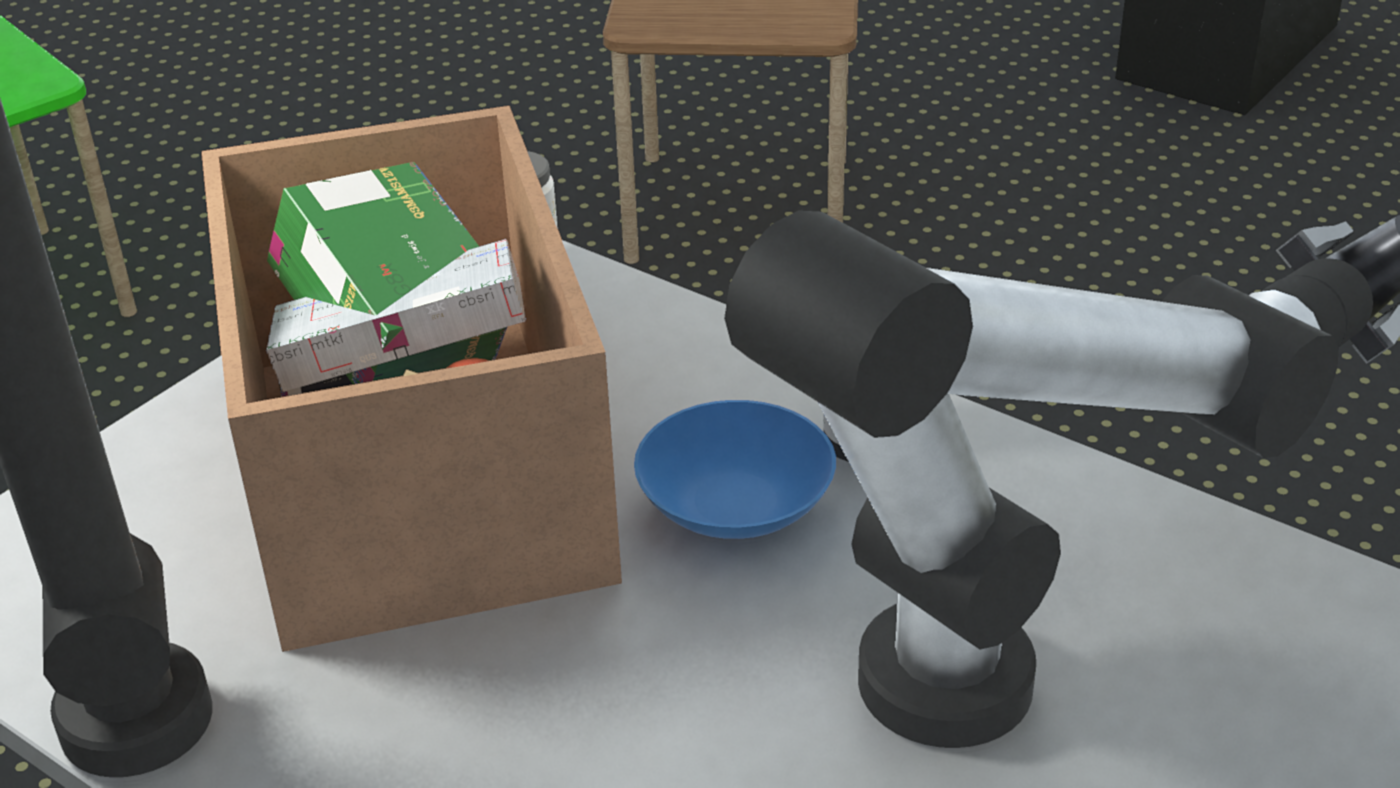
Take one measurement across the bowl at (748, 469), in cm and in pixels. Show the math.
Actual size ≈ 16.0 cm
Edge pixels: (634, 469), (834, 469)
Size in pixels = 834 - 634 = 200 px
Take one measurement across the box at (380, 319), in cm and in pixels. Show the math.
Actual size ≈ 19.2 cm
Edge pixels: (267, 352), (518, 279)
Size in pixels = √((518 - 267)² + (352 - 279)²) = 261 px
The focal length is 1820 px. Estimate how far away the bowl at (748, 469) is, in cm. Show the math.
Distance = focal length · actual size / size in pixels = 1820 · 16.0 / 200 = 145.6 cm
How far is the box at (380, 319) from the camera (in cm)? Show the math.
Distance = focal length · actual size / size in pixels = 1820 · 19.2 / 261 = 133.9 cm
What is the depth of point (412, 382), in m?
1.246
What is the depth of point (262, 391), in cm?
152.7
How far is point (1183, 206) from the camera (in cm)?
350.9
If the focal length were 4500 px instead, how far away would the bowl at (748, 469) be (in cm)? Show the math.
Distance = focal length · actual size / size in pixels = 4500 · 16.0 / 200 = 360.0 cm
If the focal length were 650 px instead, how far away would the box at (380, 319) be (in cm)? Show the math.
Distance = focal length · actual size / size in pixels = 650 · 19.2 / 261 = 47.8 cm
